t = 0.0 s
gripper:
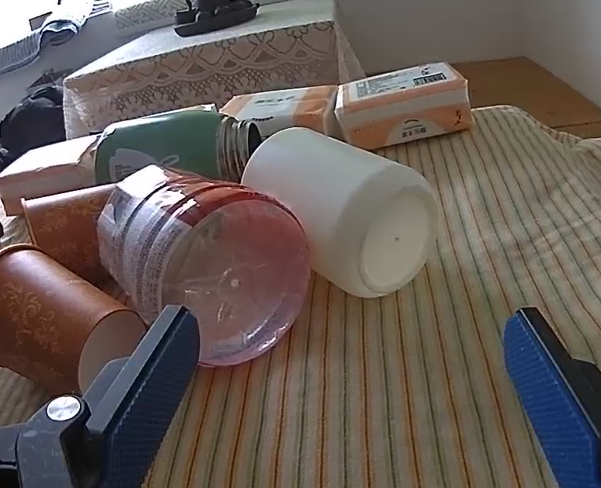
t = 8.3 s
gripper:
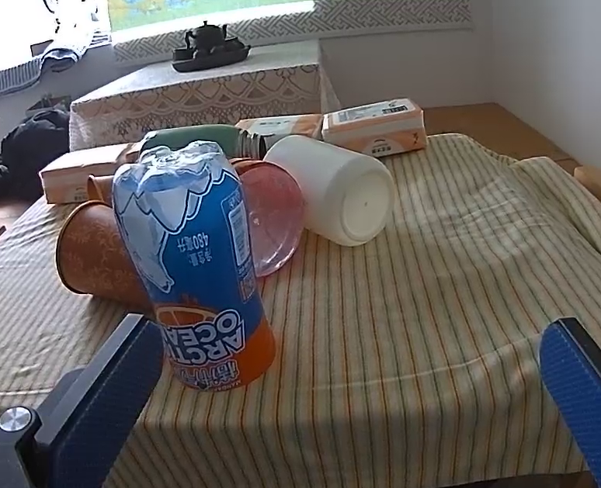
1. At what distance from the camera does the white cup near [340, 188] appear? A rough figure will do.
I'd estimate 35 cm.
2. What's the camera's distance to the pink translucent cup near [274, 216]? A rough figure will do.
Its depth is about 35 cm.
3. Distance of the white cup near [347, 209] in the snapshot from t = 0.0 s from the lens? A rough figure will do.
Approximately 23 cm.
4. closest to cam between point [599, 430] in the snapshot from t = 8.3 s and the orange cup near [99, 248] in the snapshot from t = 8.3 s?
Looks like point [599, 430] in the snapshot from t = 8.3 s.
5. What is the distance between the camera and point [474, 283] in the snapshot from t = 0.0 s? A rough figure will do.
Close to 25 cm.
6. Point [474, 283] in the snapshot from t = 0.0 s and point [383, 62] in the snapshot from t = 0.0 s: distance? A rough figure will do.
Approximately 178 cm.
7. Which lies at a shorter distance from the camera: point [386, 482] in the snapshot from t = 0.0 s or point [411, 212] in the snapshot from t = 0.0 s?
Closer: point [386, 482] in the snapshot from t = 0.0 s
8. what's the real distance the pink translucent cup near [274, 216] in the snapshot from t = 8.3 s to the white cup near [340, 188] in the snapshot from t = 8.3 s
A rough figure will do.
I get 5 cm.
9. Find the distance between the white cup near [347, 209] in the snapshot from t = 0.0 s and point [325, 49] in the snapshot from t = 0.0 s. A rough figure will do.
roughly 96 cm
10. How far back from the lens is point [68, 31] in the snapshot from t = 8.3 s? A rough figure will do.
Around 199 cm.
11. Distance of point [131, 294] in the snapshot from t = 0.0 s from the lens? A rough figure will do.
Maybe 22 cm.
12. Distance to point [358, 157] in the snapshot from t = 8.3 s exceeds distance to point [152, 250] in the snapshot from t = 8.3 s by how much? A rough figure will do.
My estimate is 14 cm.
